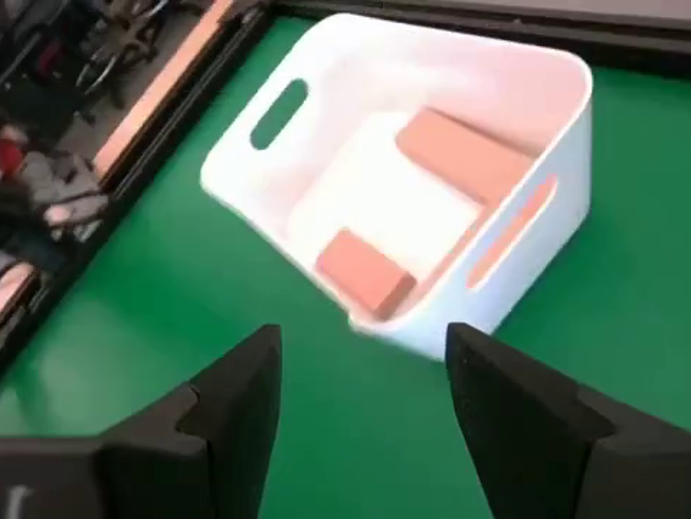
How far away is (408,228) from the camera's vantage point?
0.288m

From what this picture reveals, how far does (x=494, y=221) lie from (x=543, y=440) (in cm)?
11.7

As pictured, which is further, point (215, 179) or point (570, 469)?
point (215, 179)

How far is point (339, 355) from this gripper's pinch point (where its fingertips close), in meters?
0.168

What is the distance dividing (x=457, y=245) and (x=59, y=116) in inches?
142.14

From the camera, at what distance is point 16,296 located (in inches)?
19.30

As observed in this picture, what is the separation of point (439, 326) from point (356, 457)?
0.311ft

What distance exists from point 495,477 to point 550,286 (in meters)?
0.168

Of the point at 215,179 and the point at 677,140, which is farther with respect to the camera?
the point at 215,179

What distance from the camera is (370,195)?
316mm

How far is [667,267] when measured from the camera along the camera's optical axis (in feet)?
0.692

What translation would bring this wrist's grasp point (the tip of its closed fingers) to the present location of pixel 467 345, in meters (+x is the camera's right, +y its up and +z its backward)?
(0.020, 0.002, 0.016)

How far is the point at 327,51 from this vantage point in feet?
1.031

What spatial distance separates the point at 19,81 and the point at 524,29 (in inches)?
141.37

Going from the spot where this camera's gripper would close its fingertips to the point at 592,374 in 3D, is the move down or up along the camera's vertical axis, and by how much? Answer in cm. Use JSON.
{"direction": "down", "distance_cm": 3.0}

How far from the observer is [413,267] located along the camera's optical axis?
0.896ft

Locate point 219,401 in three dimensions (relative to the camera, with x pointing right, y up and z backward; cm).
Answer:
(-1.8, -2.1, -6.6)

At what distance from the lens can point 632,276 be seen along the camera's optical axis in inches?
8.52

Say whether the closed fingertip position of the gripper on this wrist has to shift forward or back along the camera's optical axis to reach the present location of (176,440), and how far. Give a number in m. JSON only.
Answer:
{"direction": "back", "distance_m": 0.054}

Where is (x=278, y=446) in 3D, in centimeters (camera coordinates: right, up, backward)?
(-3.9, -10.8, -26.8)

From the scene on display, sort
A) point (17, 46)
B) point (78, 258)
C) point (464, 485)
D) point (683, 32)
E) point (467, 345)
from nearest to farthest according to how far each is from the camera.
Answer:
1. point (467, 345)
2. point (464, 485)
3. point (683, 32)
4. point (78, 258)
5. point (17, 46)

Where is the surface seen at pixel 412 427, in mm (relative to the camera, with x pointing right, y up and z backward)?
(33, -84, -234)

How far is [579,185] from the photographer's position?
0.688 feet

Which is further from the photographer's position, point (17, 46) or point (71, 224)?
point (17, 46)

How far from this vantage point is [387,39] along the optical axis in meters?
0.286

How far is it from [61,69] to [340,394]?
3.656 meters

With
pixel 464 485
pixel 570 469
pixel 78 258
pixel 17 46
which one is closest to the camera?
pixel 570 469
